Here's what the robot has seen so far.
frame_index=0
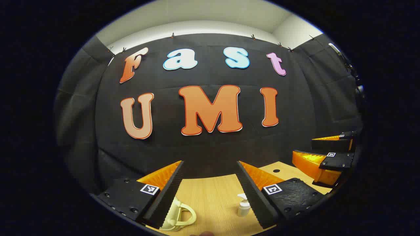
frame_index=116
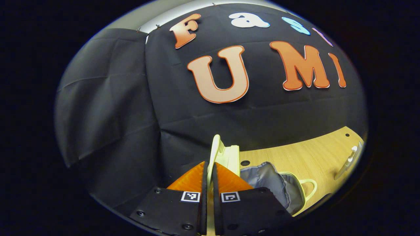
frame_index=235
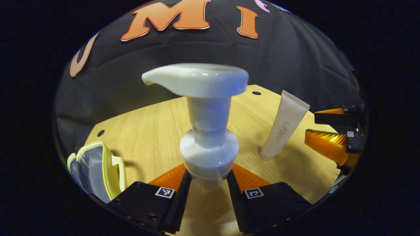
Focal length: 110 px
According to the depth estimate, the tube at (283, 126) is 14.4 cm from the camera.
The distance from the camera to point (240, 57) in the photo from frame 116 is 42.7 cm.
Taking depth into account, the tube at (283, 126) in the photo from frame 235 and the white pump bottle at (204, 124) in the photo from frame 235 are 15.1 cm apart.
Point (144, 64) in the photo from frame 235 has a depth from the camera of 32.0 cm.
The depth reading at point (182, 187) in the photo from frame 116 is 7.6 cm.
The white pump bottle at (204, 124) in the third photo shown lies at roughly 6.3 cm from the camera.
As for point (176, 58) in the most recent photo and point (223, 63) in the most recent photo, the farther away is point (223, 63) in the most recent photo.
